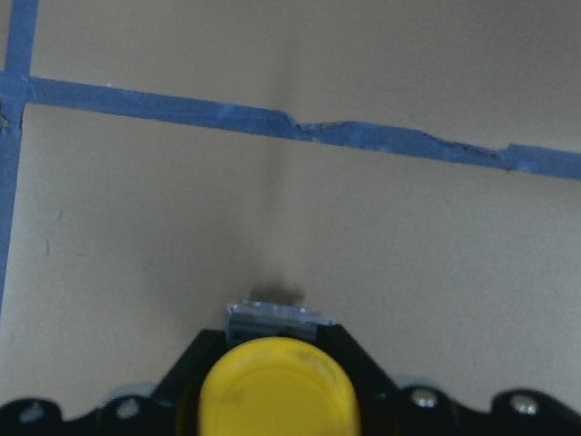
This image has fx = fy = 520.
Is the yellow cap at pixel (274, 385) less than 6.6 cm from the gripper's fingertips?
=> Yes.
